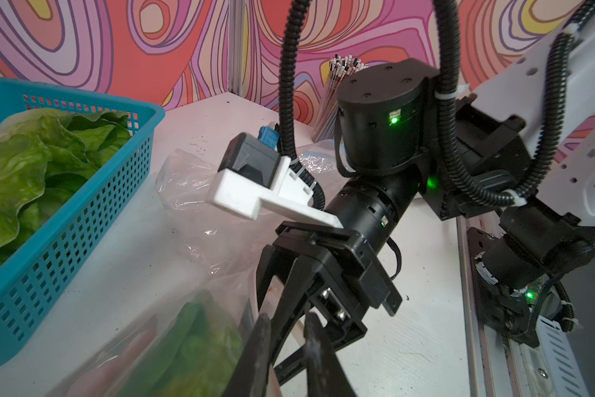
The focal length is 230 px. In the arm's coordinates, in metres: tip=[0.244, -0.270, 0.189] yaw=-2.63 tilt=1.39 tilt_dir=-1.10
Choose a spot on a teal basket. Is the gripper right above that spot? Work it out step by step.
Teal basket: at (59, 265)
Going straight down, the gripper lands: below the image
Error right in the image ≈ -0.202 m
Error up in the image ≈ 0.097 m
Image right, in the arm's axes = (cos(yaw), sin(yaw)) = (cos(-2.63), sin(-2.63)) = (-0.872, -0.490)
Image up, in the arm's axes = (-sin(yaw), cos(yaw)) = (0.490, -0.872)
Move = error right × image right + error up × image up = -0.202 × (-0.872, -0.490) + 0.097 × (0.490, -0.872) = (0.224, 0.014) m
Target = tip + move = (0.244, -0.270) + (0.224, 0.014) = (0.468, -0.256) m
Length of the move = √(0.224² + 0.014²) = 0.224 m
Lined up (within 0.02 m)? 0.224 ≥ 0.02, so no
